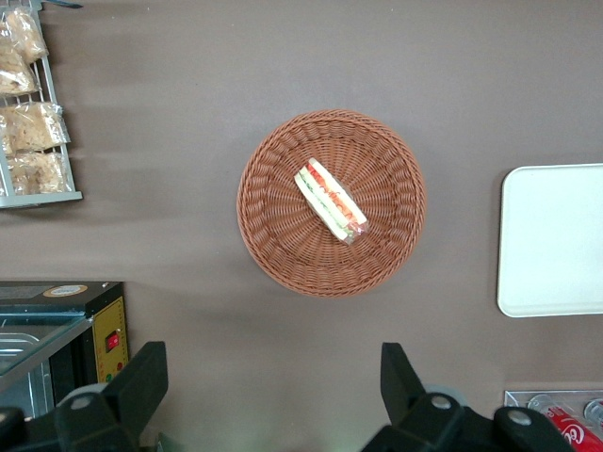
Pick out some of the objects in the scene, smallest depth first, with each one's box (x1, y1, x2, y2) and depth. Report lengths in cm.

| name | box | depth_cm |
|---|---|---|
| black yellow toaster oven | [0, 282, 129, 417] | 46.6 |
| wrapped sandwich | [294, 158, 368, 245] | 54.2 |
| bagged bread | [5, 7, 48, 64] | 54.5 |
| bagged bread | [0, 103, 70, 152] | 55.7 |
| bagged bread | [7, 153, 68, 195] | 56.8 |
| gray wire basket | [0, 0, 82, 208] | 57.9 |
| red soda can | [528, 395, 603, 452] | 61.4 |
| brown wicker basket | [236, 110, 426, 297] | 61.8 |
| white rectangular tray | [497, 164, 603, 317] | 63.3 |

